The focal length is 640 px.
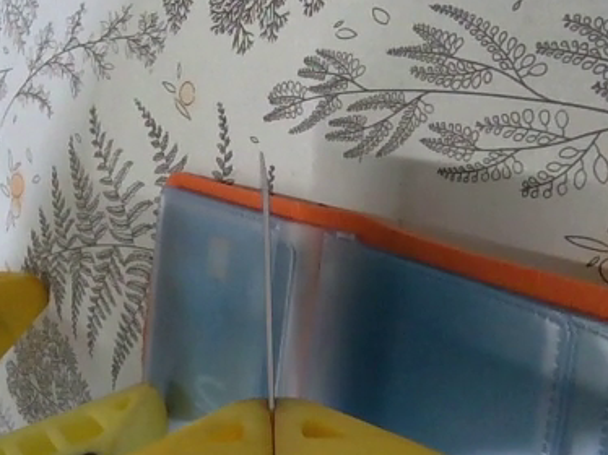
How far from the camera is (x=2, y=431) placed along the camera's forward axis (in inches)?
11.63

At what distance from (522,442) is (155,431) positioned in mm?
104

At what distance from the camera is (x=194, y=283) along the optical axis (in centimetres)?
17.6

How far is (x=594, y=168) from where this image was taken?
0.116 metres

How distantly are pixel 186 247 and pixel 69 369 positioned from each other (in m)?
0.106

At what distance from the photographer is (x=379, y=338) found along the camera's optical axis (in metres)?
0.136

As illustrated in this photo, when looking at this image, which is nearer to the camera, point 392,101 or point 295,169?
point 392,101

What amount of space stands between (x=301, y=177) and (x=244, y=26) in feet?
0.156

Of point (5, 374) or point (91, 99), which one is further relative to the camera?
point (5, 374)

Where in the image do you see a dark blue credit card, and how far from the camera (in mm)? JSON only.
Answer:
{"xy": [208, 314], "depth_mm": 172}

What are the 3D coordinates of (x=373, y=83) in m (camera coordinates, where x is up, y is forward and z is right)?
(0.033, 0.147, 0.016)

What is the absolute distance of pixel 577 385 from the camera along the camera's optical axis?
107 mm

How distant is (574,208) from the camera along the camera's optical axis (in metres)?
0.119

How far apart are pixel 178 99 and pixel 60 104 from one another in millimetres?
77

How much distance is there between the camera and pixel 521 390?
0.114m

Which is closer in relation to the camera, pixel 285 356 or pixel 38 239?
pixel 285 356

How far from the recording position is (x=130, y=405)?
17.4 cm

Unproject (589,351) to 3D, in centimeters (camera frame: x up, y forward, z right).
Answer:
(-2.0, 10.5, 4.6)
